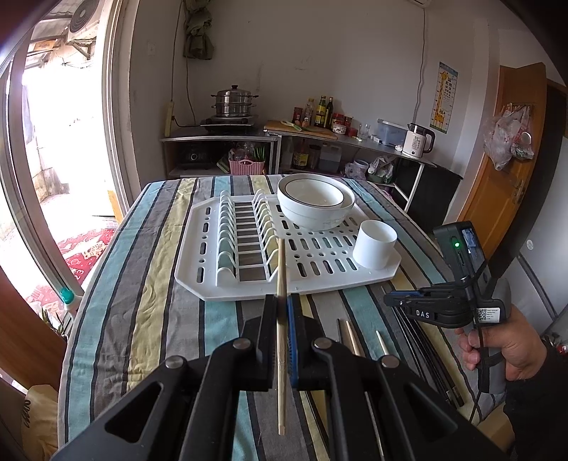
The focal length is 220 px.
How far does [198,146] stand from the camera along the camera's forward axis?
1280mm

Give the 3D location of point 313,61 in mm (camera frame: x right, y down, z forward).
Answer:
(242, -1341, 1175)

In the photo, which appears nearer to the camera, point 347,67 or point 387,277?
point 387,277

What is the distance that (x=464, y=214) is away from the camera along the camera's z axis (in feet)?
5.230

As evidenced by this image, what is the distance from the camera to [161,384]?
0.054 meters

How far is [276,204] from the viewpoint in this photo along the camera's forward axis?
502mm

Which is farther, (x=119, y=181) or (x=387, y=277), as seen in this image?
(x=119, y=181)

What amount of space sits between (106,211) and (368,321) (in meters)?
1.944

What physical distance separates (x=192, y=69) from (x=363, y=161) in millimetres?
1561

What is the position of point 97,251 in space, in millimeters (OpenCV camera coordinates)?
(-1350, 57, 1186)

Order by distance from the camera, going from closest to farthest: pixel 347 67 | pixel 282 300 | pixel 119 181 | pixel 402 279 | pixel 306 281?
1. pixel 282 300
2. pixel 306 281
3. pixel 402 279
4. pixel 119 181
5. pixel 347 67

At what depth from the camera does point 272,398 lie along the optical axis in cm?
19.5

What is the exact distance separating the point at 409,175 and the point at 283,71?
1.258 meters

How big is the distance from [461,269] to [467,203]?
221.7 centimetres

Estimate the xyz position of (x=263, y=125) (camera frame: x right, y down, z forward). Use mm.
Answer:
(-127, -867, 1422)

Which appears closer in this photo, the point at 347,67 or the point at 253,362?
the point at 253,362

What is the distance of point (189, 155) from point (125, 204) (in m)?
0.544

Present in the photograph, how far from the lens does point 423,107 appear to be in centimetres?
129.5

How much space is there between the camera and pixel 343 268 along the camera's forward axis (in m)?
0.357

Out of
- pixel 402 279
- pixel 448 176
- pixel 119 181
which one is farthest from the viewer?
pixel 448 176

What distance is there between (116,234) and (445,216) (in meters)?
2.414

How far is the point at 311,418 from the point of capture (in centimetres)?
17.8

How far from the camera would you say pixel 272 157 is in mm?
1245
